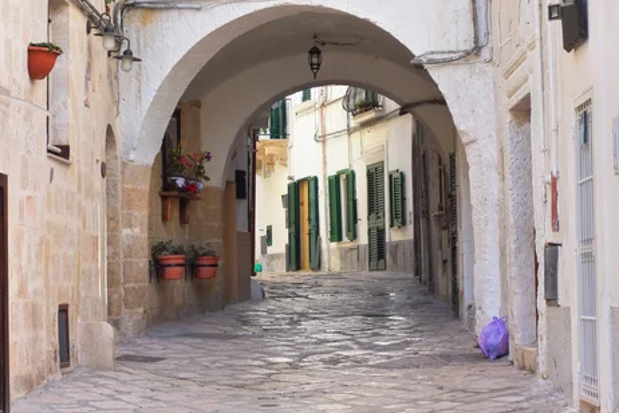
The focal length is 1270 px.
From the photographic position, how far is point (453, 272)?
1633cm

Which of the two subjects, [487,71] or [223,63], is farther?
[223,63]

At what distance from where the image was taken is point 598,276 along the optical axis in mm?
7439

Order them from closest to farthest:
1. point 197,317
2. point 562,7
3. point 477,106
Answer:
point 562,7
point 477,106
point 197,317

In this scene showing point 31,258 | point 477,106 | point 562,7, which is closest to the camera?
point 562,7

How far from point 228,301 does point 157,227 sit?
12.1 feet

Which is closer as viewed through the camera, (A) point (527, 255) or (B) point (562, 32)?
(B) point (562, 32)

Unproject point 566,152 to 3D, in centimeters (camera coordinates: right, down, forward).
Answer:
(173, -37, 855)

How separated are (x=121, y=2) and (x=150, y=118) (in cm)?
123

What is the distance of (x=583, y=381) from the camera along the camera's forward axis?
8.04 metres

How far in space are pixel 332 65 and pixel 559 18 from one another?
9.67 metres

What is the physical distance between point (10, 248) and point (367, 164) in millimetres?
19735

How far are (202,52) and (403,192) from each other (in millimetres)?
12843

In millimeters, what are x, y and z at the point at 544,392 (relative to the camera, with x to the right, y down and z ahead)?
(1688, 1332, 9099)

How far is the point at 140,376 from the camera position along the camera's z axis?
1081cm

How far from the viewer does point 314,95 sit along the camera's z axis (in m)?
32.4

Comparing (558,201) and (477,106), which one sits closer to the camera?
(558,201)

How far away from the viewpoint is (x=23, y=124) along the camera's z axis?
30.9 feet

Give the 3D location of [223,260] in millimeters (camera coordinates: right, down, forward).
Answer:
(-1247, 783, 18323)

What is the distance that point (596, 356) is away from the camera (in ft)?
25.0

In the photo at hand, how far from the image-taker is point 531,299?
431 inches

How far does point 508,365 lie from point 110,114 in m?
4.68

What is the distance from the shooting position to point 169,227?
620 inches
